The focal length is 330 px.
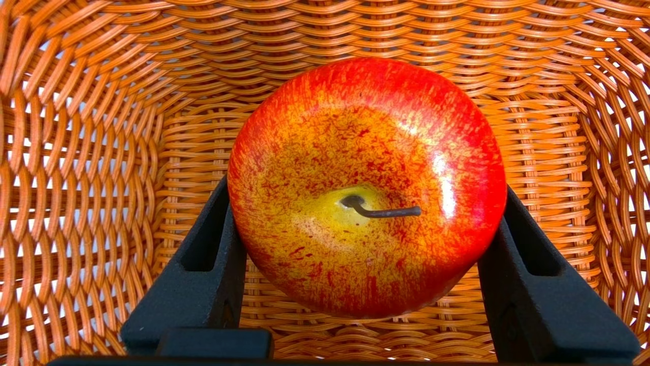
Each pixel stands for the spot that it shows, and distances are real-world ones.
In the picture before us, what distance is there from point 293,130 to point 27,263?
4.60 inches

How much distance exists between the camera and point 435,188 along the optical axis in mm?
76

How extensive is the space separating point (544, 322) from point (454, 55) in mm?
125

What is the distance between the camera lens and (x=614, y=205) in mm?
156

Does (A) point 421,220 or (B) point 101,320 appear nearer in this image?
(A) point 421,220

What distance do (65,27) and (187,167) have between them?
0.250 ft

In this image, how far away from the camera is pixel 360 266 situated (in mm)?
81

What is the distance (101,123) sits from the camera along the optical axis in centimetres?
15.0

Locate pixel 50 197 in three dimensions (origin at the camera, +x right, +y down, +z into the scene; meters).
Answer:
(-0.110, 0.005, 0.130)

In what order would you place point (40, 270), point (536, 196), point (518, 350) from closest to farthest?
point (518, 350)
point (40, 270)
point (536, 196)

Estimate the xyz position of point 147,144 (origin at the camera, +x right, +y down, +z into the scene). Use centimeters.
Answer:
(-9.4, -2.1, 17.1)

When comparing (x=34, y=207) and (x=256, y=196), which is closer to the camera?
(x=256, y=196)

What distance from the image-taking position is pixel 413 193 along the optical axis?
7.8cm

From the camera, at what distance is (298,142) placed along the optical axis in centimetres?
7.9

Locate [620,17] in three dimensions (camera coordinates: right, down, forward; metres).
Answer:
(0.120, -0.069, 0.135)

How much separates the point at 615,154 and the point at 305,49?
0.16 metres

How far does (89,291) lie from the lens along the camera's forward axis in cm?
13.9

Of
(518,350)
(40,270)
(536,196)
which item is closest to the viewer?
(518,350)

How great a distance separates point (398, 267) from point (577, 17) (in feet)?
0.45

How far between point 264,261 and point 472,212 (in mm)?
54

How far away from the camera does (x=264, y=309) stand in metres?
0.17

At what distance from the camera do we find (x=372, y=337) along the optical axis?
0.538 ft

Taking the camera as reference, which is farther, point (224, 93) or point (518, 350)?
point (224, 93)
